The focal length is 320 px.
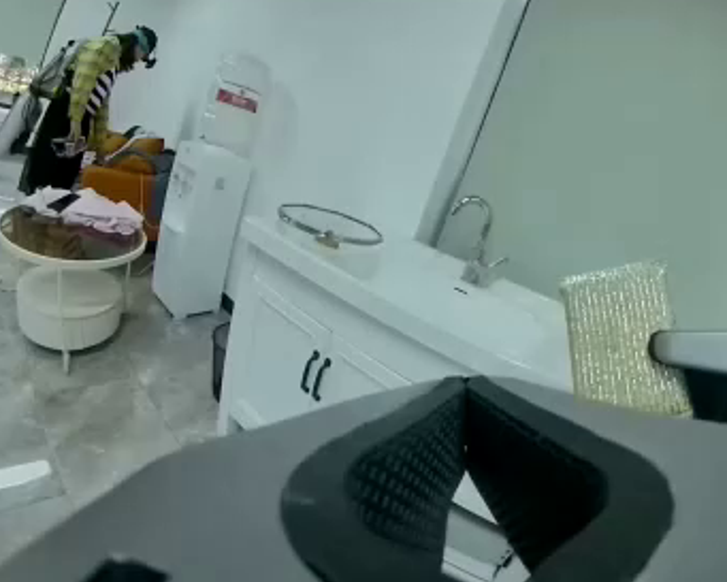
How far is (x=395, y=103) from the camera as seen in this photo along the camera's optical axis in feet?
3.654

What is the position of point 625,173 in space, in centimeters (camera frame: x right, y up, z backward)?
(88.1, 37.5, -80.4)

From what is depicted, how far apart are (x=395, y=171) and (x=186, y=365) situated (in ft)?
4.055

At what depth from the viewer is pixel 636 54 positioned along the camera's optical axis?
679 millimetres

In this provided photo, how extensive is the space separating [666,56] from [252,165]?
1.970 metres

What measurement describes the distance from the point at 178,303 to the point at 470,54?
1.788 meters

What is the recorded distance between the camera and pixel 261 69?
137.8 centimetres

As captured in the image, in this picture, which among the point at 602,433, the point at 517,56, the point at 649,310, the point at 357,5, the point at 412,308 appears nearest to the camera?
the point at 602,433

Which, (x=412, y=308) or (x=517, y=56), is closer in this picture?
(x=412, y=308)

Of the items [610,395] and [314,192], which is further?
[314,192]

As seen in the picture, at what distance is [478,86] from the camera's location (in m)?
0.962

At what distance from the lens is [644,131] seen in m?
0.732

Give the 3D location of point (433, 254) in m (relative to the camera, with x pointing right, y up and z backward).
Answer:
(0.240, 0.123, -1.098)

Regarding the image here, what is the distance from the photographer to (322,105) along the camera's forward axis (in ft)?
4.374

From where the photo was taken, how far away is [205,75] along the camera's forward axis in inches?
78.17

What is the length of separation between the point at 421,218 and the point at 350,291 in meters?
0.550

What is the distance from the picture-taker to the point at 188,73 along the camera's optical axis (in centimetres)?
215.1

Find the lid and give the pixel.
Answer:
(329,231)
